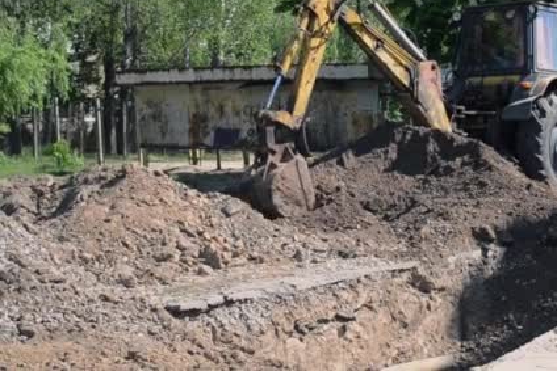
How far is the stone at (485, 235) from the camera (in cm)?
962.5
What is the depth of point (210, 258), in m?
8.434
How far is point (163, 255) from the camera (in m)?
8.258
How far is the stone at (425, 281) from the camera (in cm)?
870.3
